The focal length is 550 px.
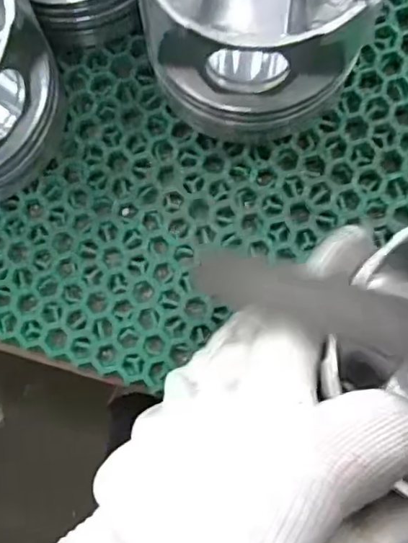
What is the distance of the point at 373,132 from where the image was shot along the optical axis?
25.2 centimetres

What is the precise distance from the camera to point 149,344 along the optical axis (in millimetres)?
234

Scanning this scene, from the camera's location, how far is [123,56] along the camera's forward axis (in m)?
0.258

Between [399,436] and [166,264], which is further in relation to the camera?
[166,264]

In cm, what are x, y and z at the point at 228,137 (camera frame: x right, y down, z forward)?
(0.9, -5.8, 25.2)

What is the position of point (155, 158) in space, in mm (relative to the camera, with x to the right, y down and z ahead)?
(-23, -49, 250)

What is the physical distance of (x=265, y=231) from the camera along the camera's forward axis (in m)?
0.243

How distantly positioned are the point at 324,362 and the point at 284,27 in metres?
0.107

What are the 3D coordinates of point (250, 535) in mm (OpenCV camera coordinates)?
(13, 74, 148)

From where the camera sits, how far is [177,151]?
25.1cm

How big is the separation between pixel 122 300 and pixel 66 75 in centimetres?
10.7

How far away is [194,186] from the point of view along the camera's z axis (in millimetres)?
249

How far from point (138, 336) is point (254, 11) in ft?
0.418

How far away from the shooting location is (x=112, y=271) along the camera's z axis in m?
0.241

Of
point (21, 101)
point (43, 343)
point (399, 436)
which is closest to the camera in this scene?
point (399, 436)

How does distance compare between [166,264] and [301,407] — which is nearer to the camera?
[301,407]

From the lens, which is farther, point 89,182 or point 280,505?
point 89,182

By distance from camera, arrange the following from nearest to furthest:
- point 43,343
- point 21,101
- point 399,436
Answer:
point 399,436 → point 21,101 → point 43,343

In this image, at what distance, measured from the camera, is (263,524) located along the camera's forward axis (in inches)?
5.80

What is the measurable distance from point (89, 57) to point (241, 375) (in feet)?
0.551

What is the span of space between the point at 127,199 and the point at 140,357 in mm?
71

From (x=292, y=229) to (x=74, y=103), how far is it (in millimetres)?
114

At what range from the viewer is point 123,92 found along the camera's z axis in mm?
258
